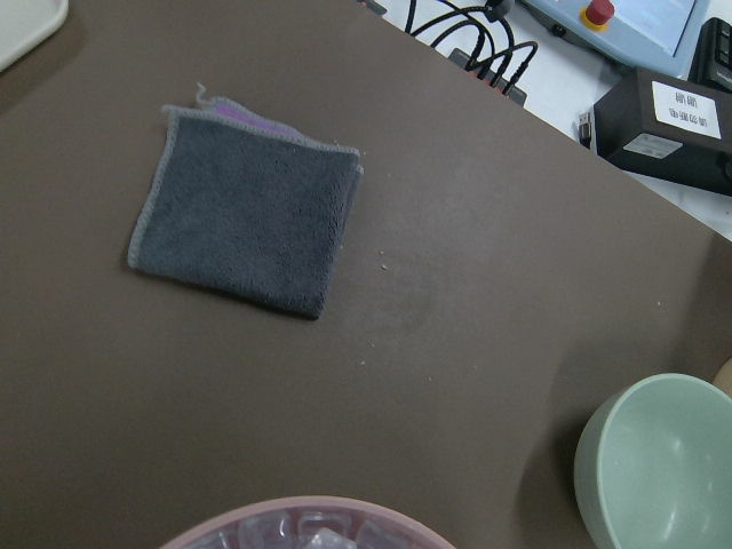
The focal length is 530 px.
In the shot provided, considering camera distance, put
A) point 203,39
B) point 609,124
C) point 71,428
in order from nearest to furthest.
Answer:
point 71,428 < point 203,39 < point 609,124

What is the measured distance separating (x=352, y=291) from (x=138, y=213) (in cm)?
14.4

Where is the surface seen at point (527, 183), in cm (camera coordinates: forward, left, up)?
(41.8, -12.7, 7.1)

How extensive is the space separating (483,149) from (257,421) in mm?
264

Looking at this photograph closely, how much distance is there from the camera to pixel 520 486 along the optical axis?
34.1 centimetres

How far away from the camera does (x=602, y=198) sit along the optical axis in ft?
1.422

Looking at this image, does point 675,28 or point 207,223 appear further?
point 675,28

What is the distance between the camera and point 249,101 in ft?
1.230

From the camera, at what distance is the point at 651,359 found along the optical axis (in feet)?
1.305

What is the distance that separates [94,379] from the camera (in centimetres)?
29.6

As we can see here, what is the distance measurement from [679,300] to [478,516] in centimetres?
24.2

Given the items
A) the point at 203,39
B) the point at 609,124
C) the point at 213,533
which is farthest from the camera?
the point at 609,124

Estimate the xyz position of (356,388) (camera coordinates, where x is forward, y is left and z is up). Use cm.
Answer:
(33.3, 0.7, -7.3)

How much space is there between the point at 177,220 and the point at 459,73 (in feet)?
0.841

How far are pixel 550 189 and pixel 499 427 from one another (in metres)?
0.193

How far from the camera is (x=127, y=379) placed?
0.985 ft

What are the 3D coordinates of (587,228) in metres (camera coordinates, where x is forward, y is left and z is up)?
(0.420, -0.175, 0.036)

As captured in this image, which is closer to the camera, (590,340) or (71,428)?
(71,428)

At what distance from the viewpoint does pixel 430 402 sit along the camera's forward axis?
34.3cm

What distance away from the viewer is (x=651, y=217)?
44.1 cm

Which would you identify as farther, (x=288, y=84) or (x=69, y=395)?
(x=288, y=84)

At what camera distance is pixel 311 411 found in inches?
12.64

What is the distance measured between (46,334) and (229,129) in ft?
0.547
